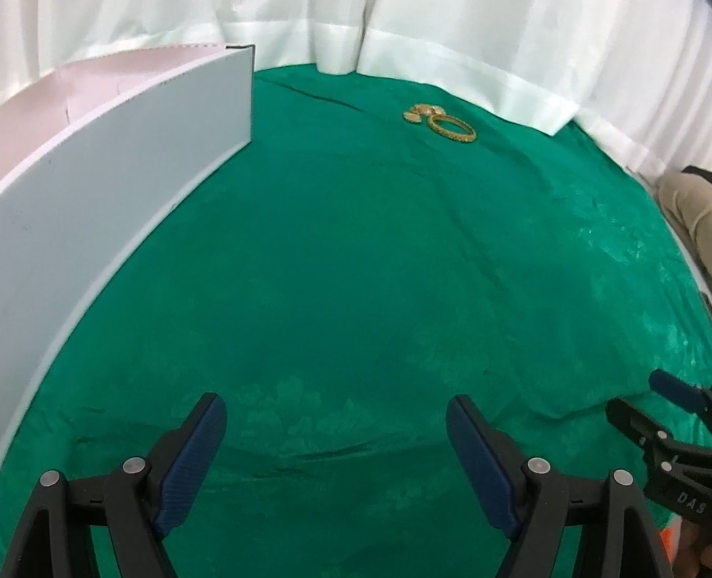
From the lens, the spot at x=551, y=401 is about 162 mm away.
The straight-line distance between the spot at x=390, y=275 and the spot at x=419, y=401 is 81 mm.
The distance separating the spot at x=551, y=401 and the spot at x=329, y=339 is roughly 138 mm.
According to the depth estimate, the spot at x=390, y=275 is 200 mm from the camera.
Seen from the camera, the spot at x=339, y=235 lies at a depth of 214 mm.
